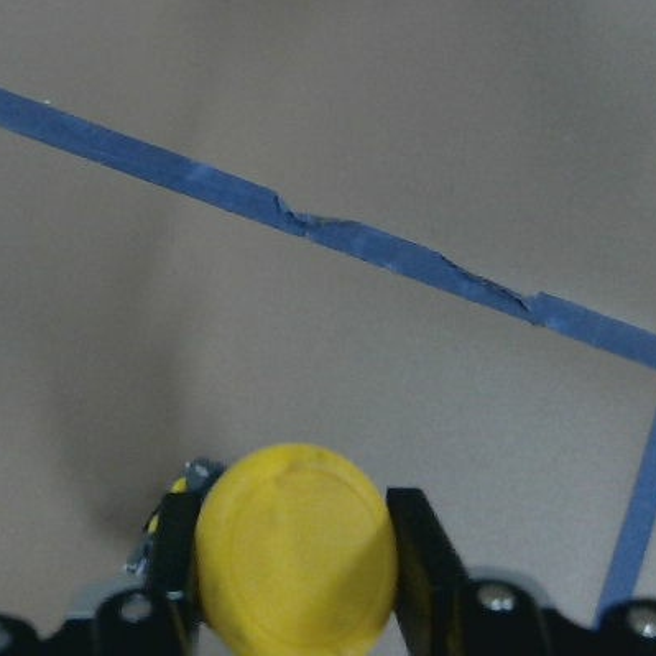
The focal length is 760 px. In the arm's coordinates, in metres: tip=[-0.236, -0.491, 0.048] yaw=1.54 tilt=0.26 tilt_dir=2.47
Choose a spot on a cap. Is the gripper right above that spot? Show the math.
Cap: at (295, 568)
Where the gripper would land: (292, 539)
Error right in the picture: about -0.005 m
Error up in the picture: about 0.002 m
Picture right, in the arm's axes = (cos(yaw), sin(yaw)) = (cos(1.54), sin(1.54)) = (0.031, 1.000)
Picture up, in the arm's axes = (-sin(yaw), cos(yaw)) = (-1.000, 0.031)
Move = error right * picture right + error up * picture up = -0.005 * (0.031, 1.000) + 0.002 * (-1.000, 0.031) = (-0.002, -0.005) m
Goal = tip + move = (-0.236, -0.491) + (-0.002, -0.005) = (-0.238, -0.496) m
Length of the move = sqrt((-0.002)^2 + (-0.005)^2) = 0.005 m
Lined up (within 0.02 m)? 0.005 < 0.02, so yes
